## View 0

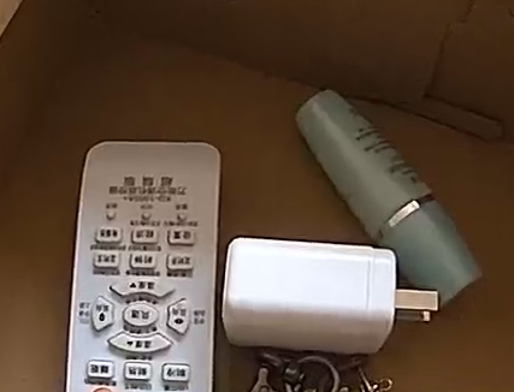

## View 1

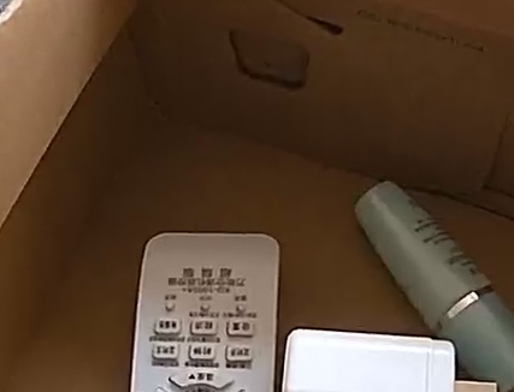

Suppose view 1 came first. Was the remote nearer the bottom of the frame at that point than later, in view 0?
yes

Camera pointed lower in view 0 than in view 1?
yes

